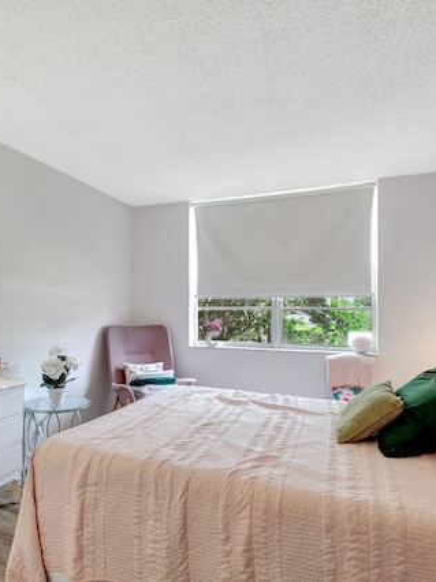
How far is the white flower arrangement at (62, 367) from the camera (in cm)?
302.1
